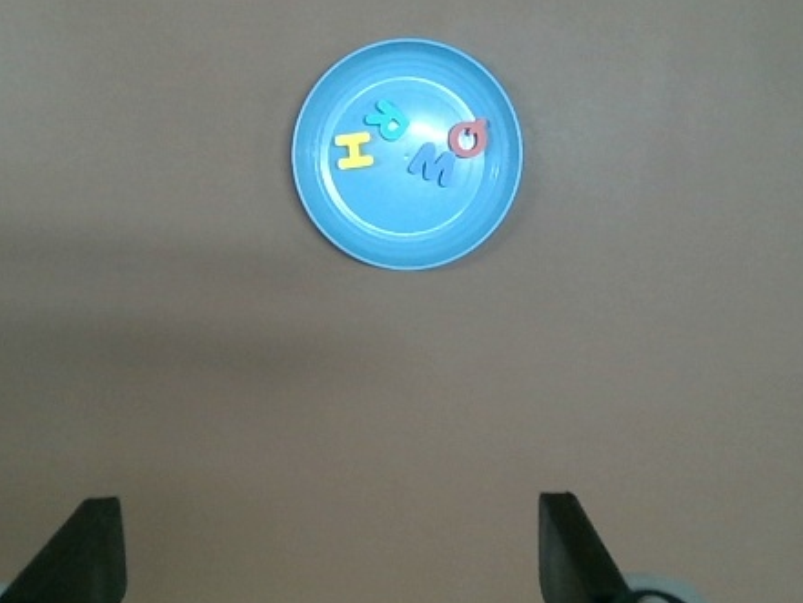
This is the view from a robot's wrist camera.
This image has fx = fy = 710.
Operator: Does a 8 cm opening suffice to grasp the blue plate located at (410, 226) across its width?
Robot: no
